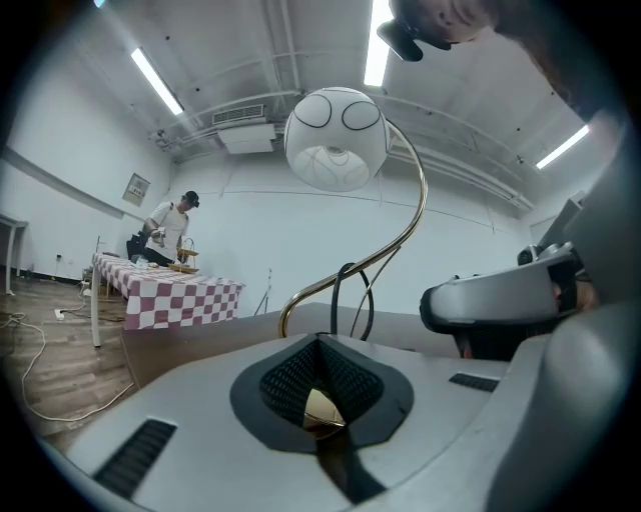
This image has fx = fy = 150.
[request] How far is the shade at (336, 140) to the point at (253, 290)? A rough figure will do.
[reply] 7 feet
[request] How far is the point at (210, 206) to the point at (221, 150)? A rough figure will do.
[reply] 4 feet
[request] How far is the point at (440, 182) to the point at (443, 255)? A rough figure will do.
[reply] 4 feet
